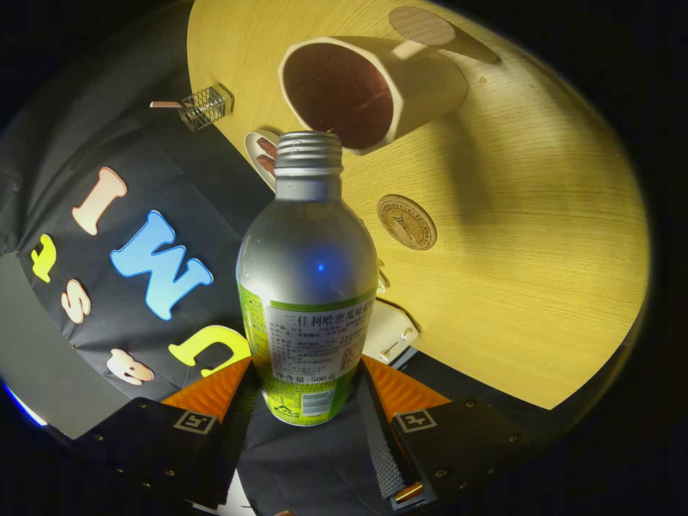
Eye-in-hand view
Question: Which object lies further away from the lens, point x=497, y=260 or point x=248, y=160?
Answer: point x=248, y=160

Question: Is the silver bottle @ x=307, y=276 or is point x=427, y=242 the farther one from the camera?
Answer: point x=427, y=242

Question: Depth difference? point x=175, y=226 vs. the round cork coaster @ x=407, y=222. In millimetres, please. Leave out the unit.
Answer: 279

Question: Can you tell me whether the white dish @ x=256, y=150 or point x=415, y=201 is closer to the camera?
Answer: point x=415, y=201

